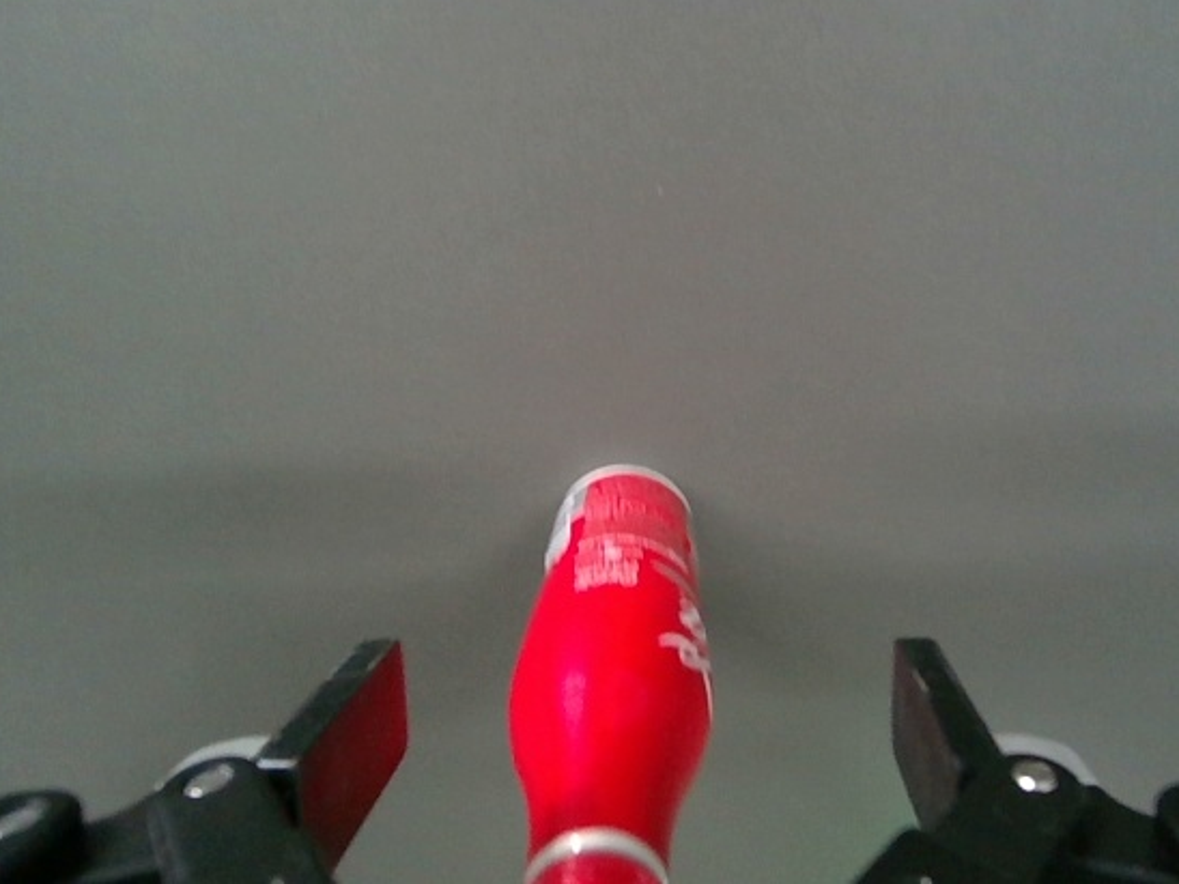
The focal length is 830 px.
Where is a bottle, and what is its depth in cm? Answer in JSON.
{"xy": [614, 682], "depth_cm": 18.3}
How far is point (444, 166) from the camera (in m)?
0.280
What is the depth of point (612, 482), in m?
0.291
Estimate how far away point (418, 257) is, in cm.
28.6
